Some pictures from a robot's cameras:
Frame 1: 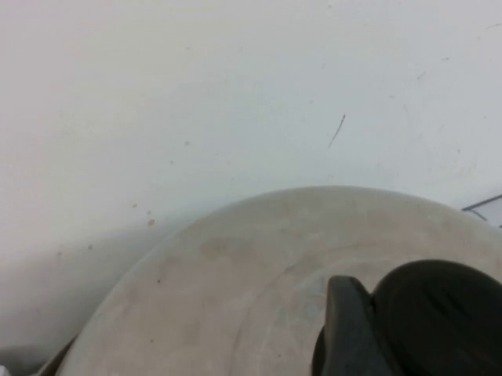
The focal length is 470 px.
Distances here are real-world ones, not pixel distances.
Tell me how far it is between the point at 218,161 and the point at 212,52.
Roughly 8.1 centimetres

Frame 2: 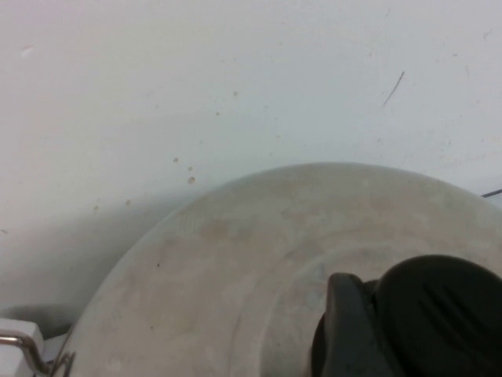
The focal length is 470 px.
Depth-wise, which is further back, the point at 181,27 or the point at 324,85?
The point at 324,85

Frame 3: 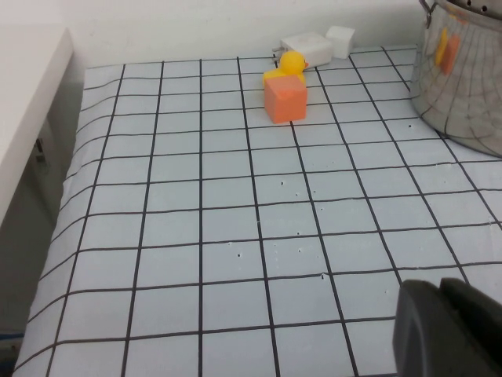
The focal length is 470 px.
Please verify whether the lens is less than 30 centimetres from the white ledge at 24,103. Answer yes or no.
No

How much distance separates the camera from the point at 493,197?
Roughly 42.4 centimetres

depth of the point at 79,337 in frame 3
Roughly 32.4 centimetres

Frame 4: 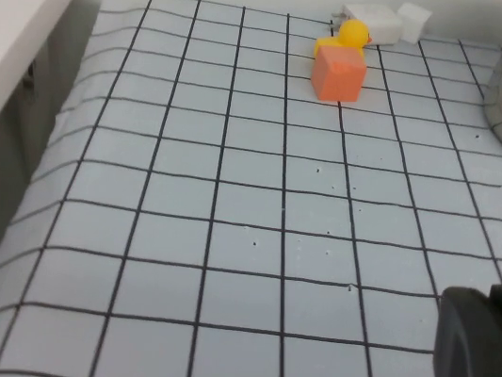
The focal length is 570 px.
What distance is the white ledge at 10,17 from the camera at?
Roughly 48.0 centimetres

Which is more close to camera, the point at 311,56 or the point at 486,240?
The point at 486,240

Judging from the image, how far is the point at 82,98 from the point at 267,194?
Roughly 18.4 centimetres

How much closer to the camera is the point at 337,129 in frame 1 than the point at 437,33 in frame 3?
9.3 centimetres

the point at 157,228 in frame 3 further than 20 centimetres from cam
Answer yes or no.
Yes

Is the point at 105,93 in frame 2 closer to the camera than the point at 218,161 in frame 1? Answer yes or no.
Yes

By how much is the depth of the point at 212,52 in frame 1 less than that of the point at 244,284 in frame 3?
8.8 centimetres

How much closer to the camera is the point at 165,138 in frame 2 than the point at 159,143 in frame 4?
14.6 centimetres

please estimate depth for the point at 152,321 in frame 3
Roughly 33.3 centimetres

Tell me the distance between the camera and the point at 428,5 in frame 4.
Roughly 65.4 centimetres

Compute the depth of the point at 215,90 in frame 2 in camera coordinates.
Roughly 28.2 centimetres

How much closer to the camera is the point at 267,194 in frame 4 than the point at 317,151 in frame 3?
6.7 centimetres

